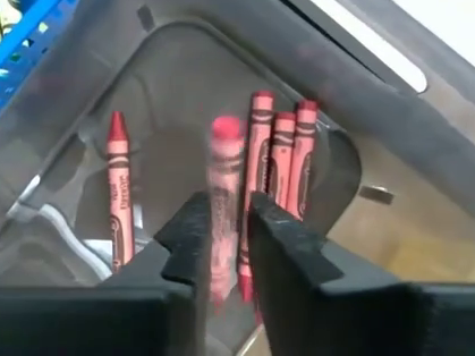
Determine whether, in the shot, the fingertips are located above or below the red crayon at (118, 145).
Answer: Below
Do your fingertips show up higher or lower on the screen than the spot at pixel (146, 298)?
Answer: Higher
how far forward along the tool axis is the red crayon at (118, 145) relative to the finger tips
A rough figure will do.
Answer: 2 inches
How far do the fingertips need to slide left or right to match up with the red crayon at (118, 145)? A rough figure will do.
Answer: Left 2 inches
